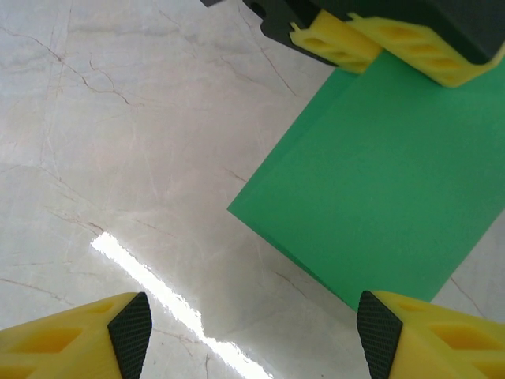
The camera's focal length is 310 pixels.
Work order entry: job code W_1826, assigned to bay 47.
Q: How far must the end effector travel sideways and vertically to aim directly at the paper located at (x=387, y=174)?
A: 1.9 in to the right / 1.1 in up.
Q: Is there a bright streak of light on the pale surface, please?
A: Yes, there is.
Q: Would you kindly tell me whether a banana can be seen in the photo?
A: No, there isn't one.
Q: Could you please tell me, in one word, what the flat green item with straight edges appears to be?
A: Paper
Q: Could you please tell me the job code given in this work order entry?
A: W_1826
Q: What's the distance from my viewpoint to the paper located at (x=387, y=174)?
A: 4.3 in.
